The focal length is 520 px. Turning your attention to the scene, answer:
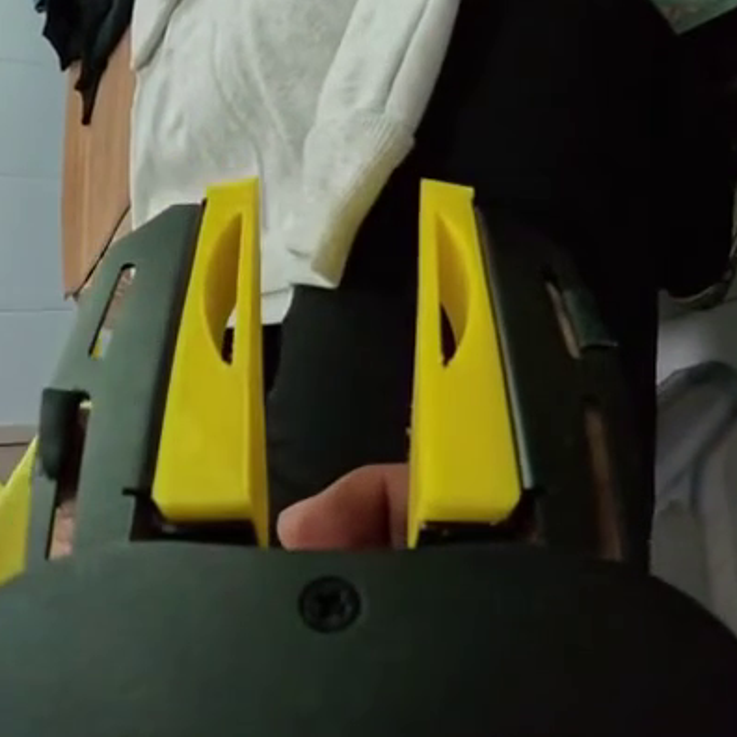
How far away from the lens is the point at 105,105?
1011 millimetres

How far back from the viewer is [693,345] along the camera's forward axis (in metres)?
0.69

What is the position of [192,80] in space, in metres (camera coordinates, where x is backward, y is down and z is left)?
(-0.466, -0.295, 0.189)

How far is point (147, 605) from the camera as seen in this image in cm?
5.3

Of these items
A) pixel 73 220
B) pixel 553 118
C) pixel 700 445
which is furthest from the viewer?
pixel 73 220

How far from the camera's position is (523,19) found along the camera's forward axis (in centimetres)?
18.5

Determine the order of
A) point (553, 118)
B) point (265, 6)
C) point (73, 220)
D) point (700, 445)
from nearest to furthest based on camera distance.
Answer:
point (553, 118)
point (265, 6)
point (700, 445)
point (73, 220)

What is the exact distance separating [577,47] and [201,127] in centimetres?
41.2

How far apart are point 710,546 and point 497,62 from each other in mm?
622

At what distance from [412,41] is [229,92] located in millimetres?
307

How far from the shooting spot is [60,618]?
0.05 metres

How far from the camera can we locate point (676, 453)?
0.55 metres

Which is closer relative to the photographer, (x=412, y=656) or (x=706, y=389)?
(x=412, y=656)

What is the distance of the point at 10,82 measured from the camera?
177.7 cm

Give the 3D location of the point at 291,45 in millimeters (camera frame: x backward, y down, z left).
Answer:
(-330, -237, 58)

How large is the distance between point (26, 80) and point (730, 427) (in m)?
2.78

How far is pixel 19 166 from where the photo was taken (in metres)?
1.86

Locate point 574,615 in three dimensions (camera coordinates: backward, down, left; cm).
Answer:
(-5.4, 2.9, -2.3)

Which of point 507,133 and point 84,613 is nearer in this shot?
point 84,613

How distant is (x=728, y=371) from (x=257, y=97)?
703 mm

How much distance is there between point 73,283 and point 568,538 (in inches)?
60.47

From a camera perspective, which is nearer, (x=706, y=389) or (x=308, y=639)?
(x=308, y=639)

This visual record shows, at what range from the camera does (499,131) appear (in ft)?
0.61
